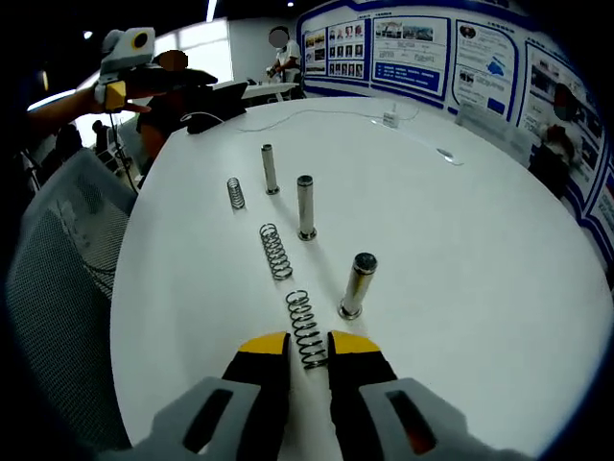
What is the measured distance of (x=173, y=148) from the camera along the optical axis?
42.1 centimetres

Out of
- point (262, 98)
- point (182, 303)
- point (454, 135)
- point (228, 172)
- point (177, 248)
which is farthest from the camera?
point (262, 98)

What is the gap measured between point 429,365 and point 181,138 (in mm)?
729

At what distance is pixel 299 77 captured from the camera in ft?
6.712

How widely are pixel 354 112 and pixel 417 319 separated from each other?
0.624m

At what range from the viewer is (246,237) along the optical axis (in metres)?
0.184

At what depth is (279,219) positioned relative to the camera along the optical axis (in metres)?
0.200

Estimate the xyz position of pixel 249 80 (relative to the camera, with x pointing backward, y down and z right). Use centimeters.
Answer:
(-246.0, -257.8, -99.3)

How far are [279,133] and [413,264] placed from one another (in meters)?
0.379

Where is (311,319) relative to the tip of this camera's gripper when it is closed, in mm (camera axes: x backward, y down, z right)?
(-4, -6, -4)

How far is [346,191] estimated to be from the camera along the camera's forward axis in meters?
0.231

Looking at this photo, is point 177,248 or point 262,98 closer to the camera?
point 177,248

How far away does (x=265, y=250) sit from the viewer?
17.0 centimetres

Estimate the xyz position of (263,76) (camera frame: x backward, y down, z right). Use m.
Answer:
(-3.324, -3.559, -1.042)

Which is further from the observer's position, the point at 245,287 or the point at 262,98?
the point at 262,98

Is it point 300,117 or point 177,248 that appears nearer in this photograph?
point 177,248

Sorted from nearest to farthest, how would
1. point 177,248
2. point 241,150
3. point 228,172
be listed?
1. point 177,248
2. point 228,172
3. point 241,150

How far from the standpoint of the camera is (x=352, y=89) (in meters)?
2.570

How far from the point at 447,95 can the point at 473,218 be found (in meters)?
2.206

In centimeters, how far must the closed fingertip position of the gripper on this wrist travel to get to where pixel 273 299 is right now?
3.8

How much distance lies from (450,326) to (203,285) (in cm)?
19.9

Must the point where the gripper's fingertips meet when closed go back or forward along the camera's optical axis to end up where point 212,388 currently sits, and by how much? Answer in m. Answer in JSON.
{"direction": "back", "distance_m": 0.078}

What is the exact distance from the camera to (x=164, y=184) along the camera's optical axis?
0.275 m

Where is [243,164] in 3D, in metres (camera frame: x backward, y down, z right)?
(-0.292, -0.115, -0.106)

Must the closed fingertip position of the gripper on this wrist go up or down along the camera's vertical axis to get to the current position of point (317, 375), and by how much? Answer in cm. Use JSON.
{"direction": "down", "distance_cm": 2.2}

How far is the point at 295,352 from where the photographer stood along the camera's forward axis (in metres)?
0.114

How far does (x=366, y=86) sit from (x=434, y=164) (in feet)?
9.625
